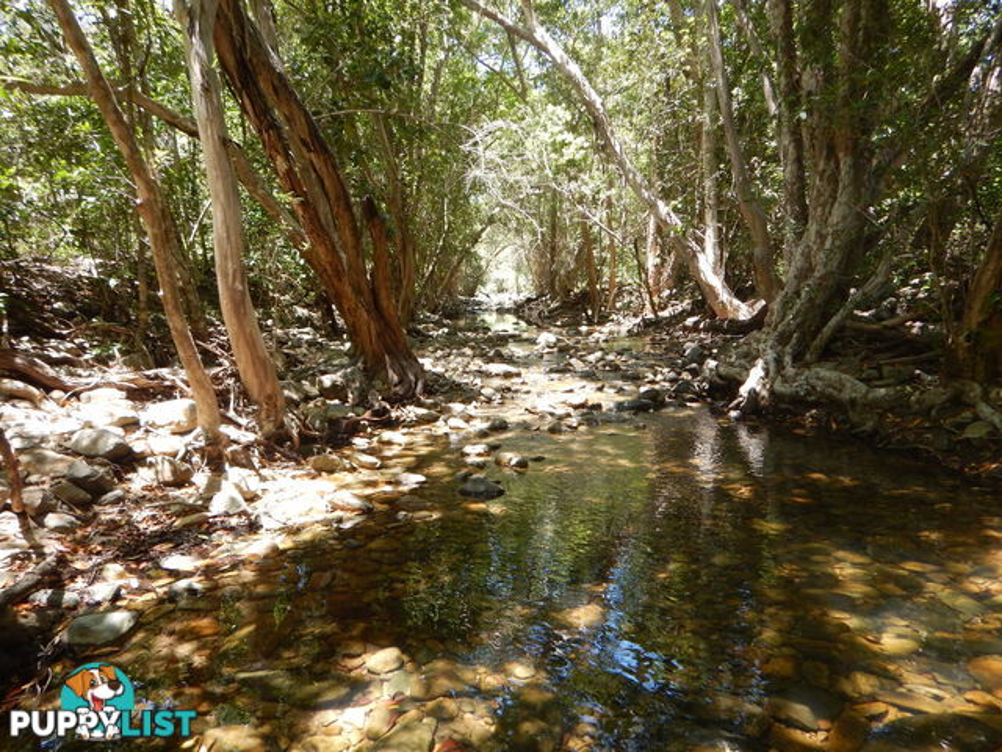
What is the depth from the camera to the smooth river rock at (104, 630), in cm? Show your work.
Edges: (61, 635), (136, 622)
Real size across the view: about 36.8 cm
Size in the image = sqrt((136 - 61)^2 + (635 - 622)^2) = 76 px
Focal length: about 500 px
Depth = focal length * real size / size in the image = 500 * 36.8 / 76 = 242.1 cm
